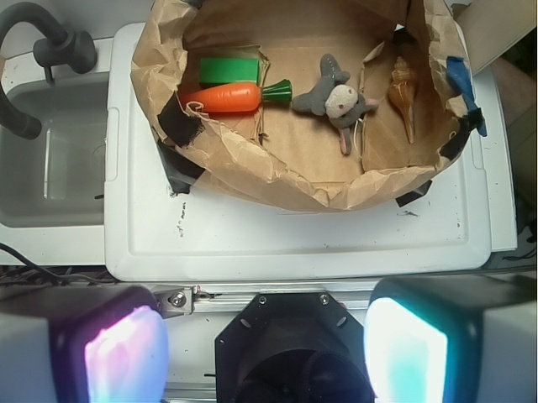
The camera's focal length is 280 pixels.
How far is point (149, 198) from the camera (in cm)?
29.7
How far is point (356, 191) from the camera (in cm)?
16.7
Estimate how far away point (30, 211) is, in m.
0.351
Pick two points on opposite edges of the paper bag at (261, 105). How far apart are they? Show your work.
True span ~ 22.4 cm
Endpoints: (140, 105), (465, 105)
Span in the image = 465 - 140 = 325 px
